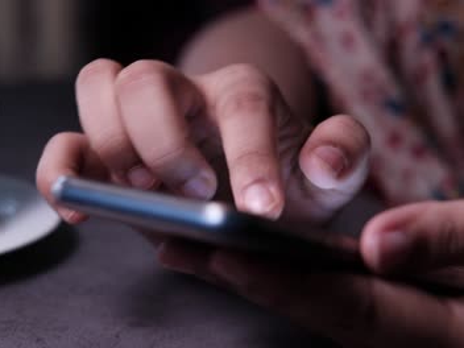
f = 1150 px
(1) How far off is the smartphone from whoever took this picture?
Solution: 33.3 cm.
